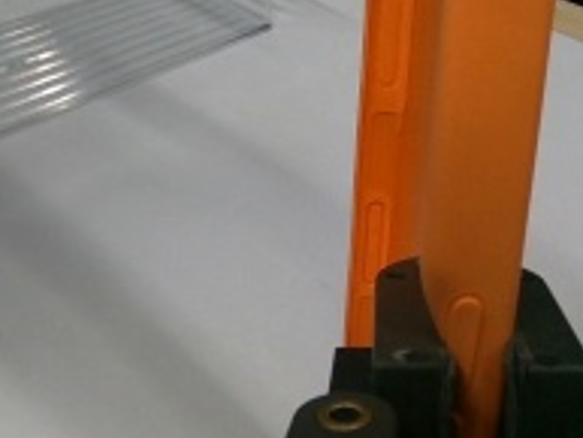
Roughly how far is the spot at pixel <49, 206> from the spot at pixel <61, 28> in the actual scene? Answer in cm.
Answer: 15
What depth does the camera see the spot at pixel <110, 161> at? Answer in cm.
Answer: 29
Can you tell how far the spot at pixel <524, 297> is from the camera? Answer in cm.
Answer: 9
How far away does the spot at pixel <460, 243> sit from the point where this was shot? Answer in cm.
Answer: 7
